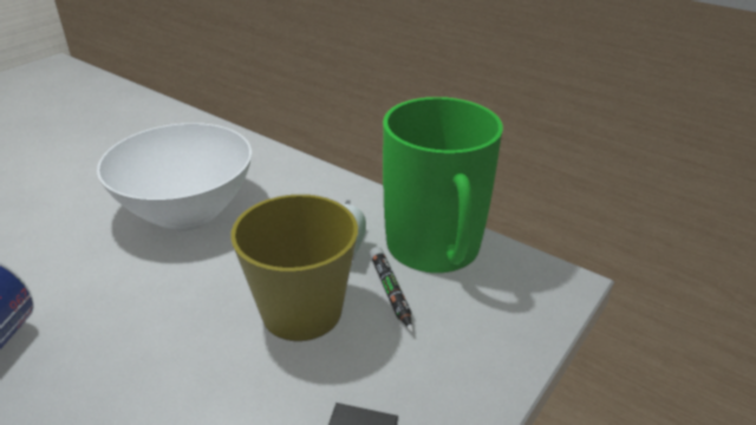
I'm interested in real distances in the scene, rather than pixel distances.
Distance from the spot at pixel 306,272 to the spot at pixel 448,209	0.132 meters
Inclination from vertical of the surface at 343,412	90°
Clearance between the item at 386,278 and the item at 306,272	0.035 meters
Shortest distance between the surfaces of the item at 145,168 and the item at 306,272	0.068 meters
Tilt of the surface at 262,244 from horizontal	80°
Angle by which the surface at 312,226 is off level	80°
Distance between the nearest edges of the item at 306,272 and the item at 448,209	0.050 meters
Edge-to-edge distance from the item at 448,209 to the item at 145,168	0.121 meters
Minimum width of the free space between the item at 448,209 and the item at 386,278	0.007 meters
